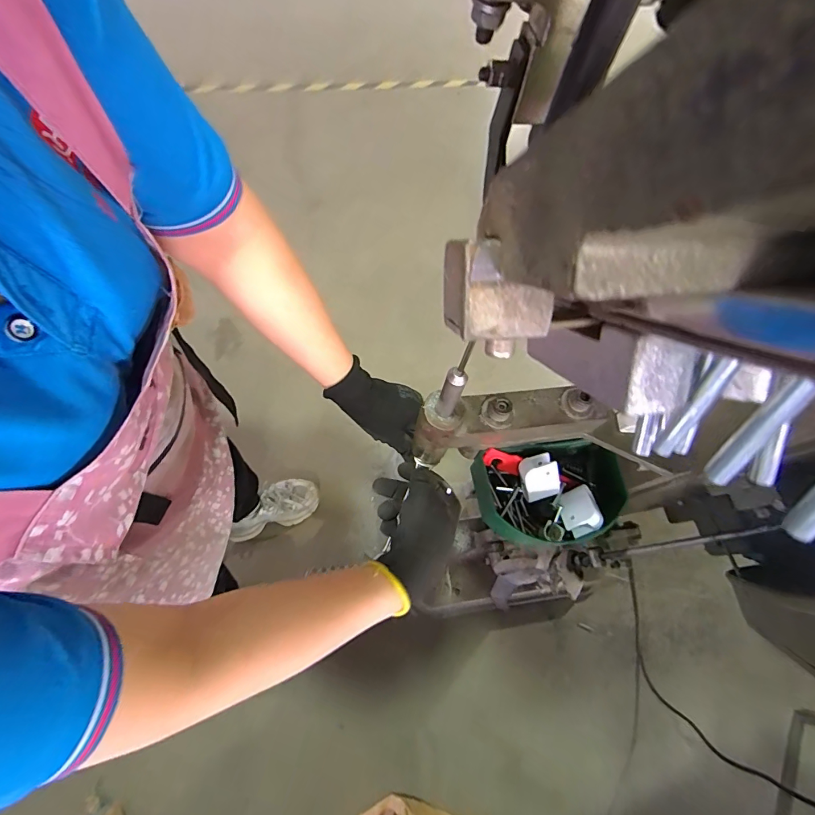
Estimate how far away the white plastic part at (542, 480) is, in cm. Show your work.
Endpoints: (534, 455), (545, 499)
Physical size ~ 4.6 cm
Apparent size = sqrt((545 - 534)**2 + (499 - 455)**2) = 45 px
Focal length ~ 420 px
Depth = focal length * physical size / apparent size = 420 * 4.6 / 45 = 42.9 cm
